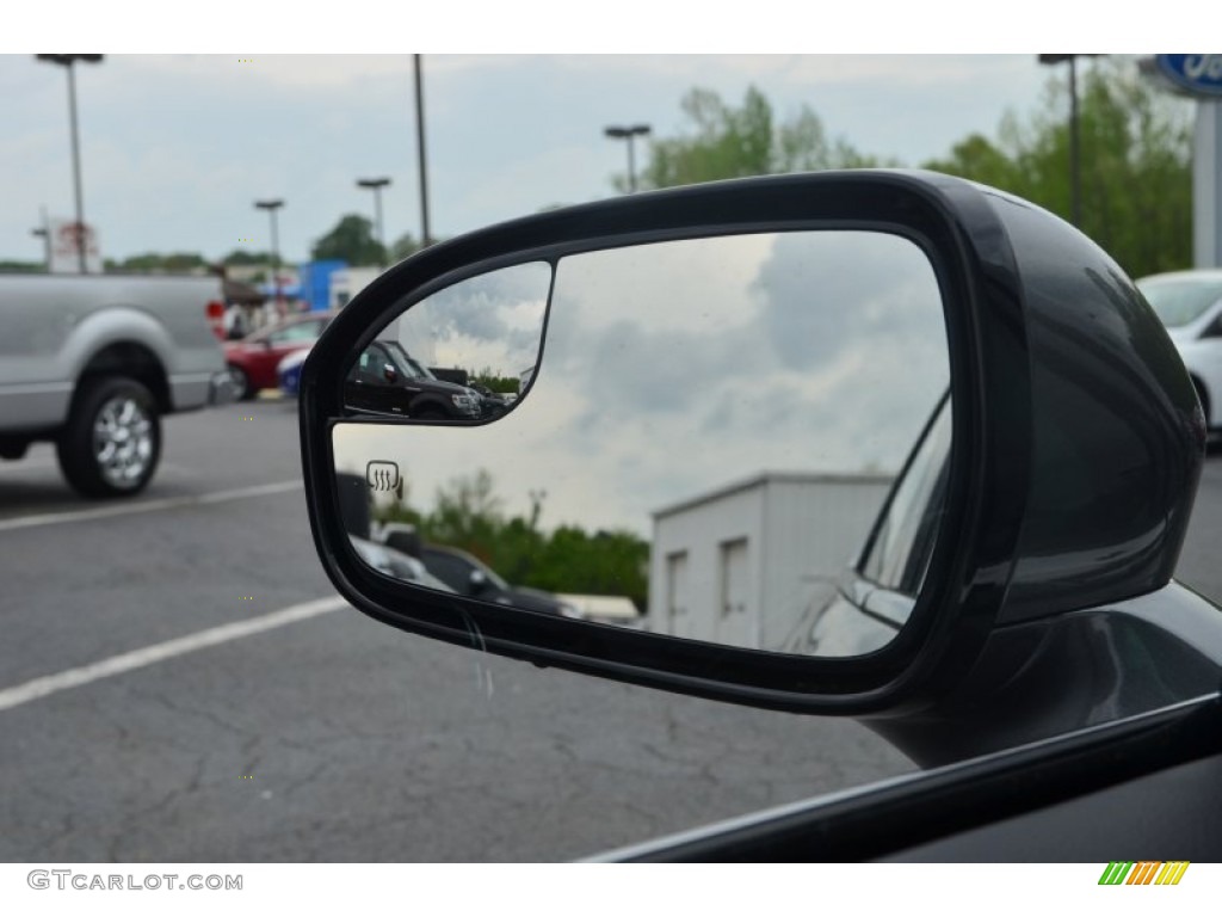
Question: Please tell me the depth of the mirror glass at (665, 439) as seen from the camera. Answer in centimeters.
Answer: 64.9 cm.

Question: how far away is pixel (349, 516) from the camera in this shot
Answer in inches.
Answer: 25.7 in.

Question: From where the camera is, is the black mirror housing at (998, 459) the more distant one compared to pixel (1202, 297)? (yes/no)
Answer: No.

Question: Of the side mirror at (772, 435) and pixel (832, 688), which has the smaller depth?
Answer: Pixel (832, 688).

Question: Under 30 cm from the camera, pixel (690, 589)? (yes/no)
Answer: No.

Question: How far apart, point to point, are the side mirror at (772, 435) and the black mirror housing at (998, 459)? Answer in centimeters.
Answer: 13.5 cm.

